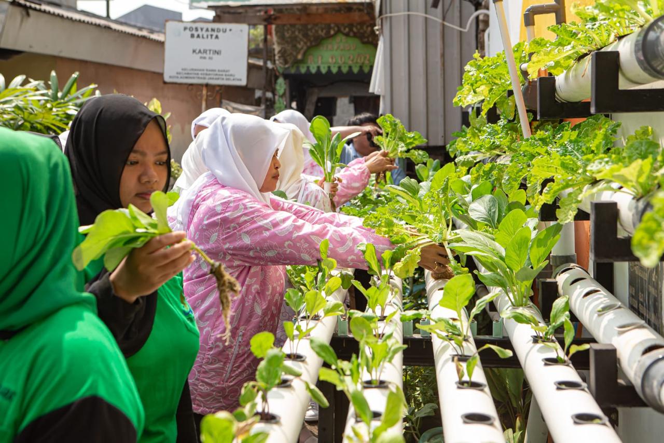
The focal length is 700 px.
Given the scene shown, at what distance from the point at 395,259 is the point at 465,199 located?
287 millimetres

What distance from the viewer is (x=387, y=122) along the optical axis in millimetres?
3729

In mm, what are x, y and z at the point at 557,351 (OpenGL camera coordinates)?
(433, -250, -1339)

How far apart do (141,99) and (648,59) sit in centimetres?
1216

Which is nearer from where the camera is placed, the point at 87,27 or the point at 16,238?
the point at 16,238

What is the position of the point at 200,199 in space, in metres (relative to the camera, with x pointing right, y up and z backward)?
(-0.42, 0.07, -2.22)

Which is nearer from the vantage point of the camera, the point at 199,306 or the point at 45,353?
the point at 45,353

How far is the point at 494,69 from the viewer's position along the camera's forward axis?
228 cm

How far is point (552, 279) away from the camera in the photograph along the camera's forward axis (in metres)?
1.82

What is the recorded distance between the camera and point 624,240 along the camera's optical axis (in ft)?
3.78

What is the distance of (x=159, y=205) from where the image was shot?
106cm

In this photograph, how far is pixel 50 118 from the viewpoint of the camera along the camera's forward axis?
15.9 ft

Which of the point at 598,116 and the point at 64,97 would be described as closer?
the point at 598,116

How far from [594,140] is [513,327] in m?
0.44

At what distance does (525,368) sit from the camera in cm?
138

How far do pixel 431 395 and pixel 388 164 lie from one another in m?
1.57

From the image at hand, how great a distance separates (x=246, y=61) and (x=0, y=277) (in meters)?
10.0

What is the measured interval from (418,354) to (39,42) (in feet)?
29.6

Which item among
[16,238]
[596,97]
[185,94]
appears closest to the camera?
[16,238]

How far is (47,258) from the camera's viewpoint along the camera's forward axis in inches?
40.7

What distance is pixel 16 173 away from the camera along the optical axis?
99 centimetres

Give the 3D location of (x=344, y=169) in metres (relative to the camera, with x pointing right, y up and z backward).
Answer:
(0.07, 0.29, -3.89)

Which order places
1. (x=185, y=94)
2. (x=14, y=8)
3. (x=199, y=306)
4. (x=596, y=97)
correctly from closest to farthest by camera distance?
(x=596, y=97)
(x=199, y=306)
(x=14, y=8)
(x=185, y=94)
